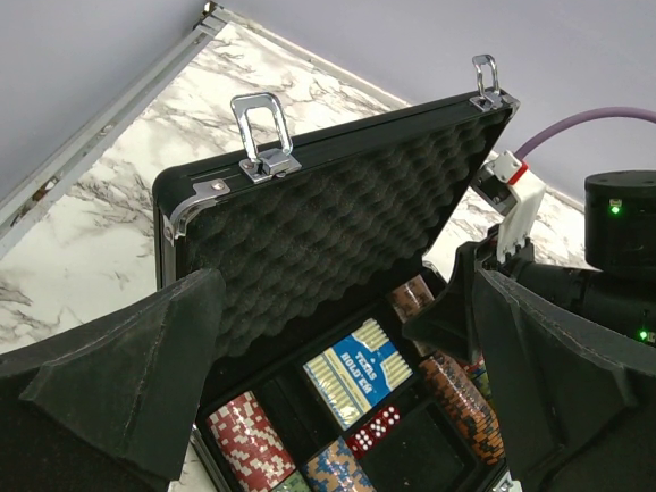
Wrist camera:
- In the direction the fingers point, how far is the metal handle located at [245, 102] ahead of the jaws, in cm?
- approximately 9.3 centimeters
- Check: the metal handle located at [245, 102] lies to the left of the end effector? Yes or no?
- yes
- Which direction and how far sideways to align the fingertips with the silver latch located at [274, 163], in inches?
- left 1.4 inches
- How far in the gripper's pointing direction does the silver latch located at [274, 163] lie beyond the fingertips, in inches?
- approximately 3.0 inches
